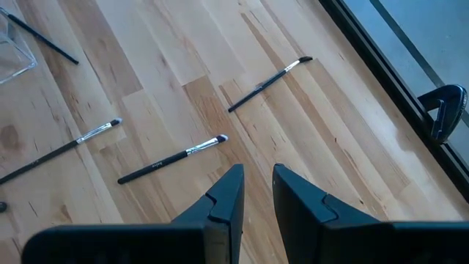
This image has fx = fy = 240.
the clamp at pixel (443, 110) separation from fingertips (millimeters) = 380
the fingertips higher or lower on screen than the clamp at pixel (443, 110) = lower
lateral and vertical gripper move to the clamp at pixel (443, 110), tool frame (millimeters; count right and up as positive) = 291, -36
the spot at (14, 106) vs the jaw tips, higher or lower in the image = higher
